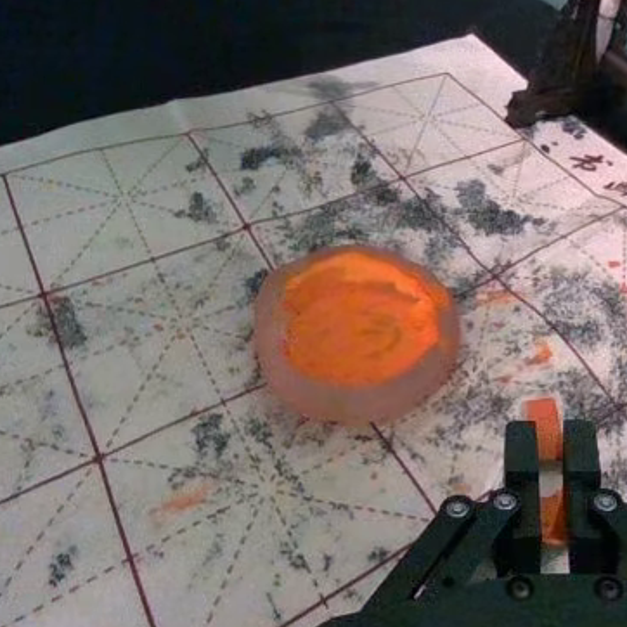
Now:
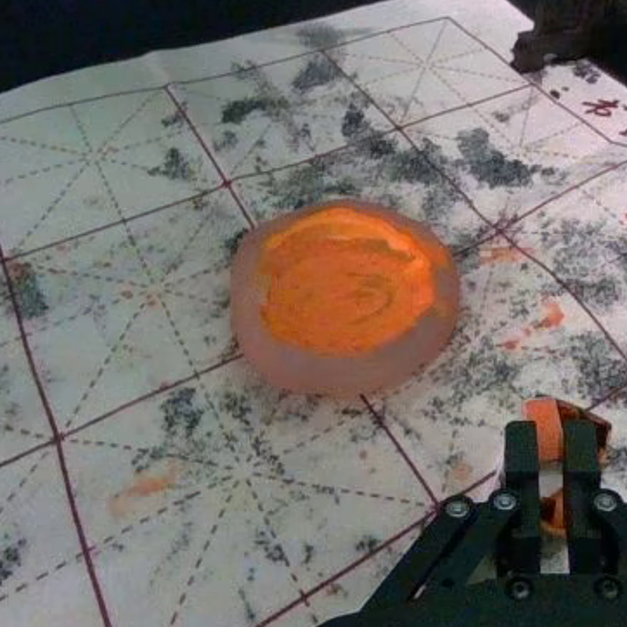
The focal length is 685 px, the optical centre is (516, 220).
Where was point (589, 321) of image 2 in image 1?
[575, 359]
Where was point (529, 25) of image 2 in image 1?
[522, 84]
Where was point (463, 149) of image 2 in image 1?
[461, 199]
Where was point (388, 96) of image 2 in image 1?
[393, 147]
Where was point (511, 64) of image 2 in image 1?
[505, 120]
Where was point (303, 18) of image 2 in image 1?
[314, 71]
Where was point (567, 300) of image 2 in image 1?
[555, 340]
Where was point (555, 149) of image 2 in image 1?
[545, 201]
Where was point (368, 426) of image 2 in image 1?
[377, 451]
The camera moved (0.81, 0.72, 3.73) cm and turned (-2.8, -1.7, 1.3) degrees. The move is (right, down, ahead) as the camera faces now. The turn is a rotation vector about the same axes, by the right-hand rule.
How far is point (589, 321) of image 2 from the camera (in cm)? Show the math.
Same point in image 1: (575, 359)
Lens distortion: small
Without the rotation = (575, 359) rotated by (2.8, 1.7, -1.3) degrees = (598, 323)
Disparity in x = 598 − 589 = 9 px, too small to triangulate
Estimated depth ≈ 29.7 cm
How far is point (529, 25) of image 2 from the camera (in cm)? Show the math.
Same point in image 1: (522, 84)
Lens distortion: small
Without the rotation = (522, 84) rotated by (2.8, 1.7, -1.3) degrees = (539, 48)
Disparity in y = 48 − 25 = 23 px
Pixels from centre = 48 − 220 = -172 px
Depth = (focal length × move down − pixels from centre × move ahead) ÷ disparity = (685 × 0.72 − (-172) × 3.73) ÷ 23 = (493.2 − (-641.56)) ÷ 23 = 1134.76 ÷ 23 = 49.3 cm
